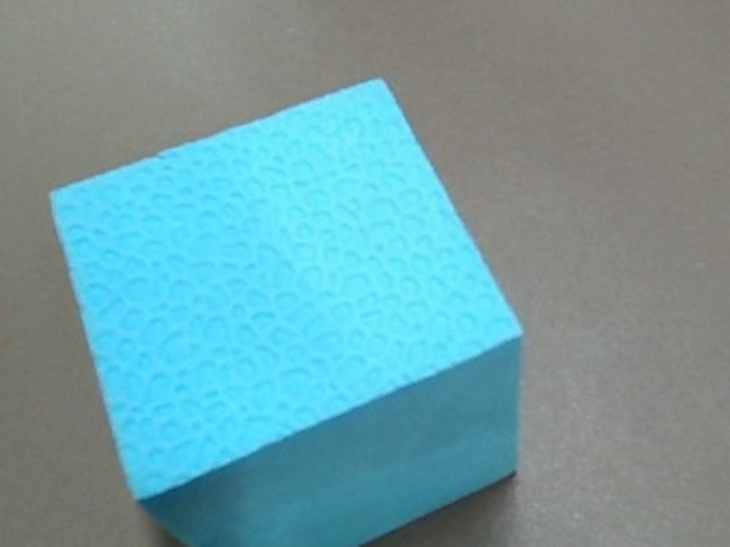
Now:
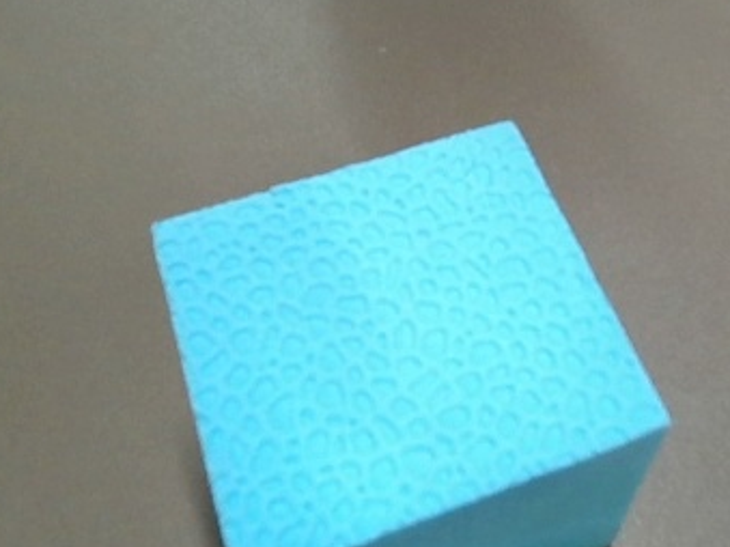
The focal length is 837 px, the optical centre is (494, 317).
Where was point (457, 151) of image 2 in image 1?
[331, 109]
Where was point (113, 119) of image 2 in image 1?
[35, 112]
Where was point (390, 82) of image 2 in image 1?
[300, 60]
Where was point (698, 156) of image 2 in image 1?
[593, 109]
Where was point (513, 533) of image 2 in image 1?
[402, 451]
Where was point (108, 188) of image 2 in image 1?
[33, 177]
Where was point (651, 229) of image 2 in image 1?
[549, 180]
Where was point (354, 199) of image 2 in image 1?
[236, 157]
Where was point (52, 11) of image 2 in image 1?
out of view
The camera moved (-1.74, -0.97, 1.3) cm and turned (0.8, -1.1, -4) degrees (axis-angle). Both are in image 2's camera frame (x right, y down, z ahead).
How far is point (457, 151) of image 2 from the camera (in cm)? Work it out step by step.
Match in image 1: (331, 109)
Lens distortion: small
Corrected for the turn = (331, 109) rotated by (-0.8, 1.1, 4) degrees = (363, 112)
Disparity in x = 363 − 457 = -94 px
Pixels from centre = 363 − 494 = -131 px
Depth = (focal length × move right − pixels from centre × move ahead) / disparity = (837 × (-1.74) − (-131) × 1.3) / (-94) = (-1456.38 − (-170.3)) / (-94) = -1286.08 / (-94) = 13.7 cm
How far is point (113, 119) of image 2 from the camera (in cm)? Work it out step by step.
Match in image 1: (35, 112)
Lens distortion: small
Corrected for the turn = (35, 112) rotated by (-0.8, 1.1, 4) degrees = (72, 96)
Disparity in x = 72 − 113 = -41 px
Pixels from centre = 72 − 494 = -422 px
Depth = (focal length × move right − pixels from centre × move ahead) / disparity = (837 × (-1.74) − (-422) × 1.3) / (-41) = (-1456.38 − (-548.6)) / (-41) = -907.78 / (-41) = 22.1 cm
